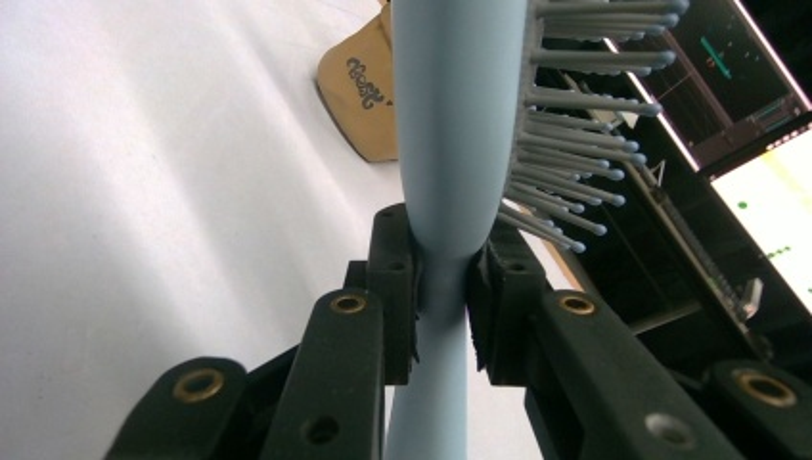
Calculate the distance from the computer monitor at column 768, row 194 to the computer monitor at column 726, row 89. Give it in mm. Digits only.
363

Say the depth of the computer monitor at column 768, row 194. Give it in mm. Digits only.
1311

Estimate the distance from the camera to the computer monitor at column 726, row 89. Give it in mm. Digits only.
1339

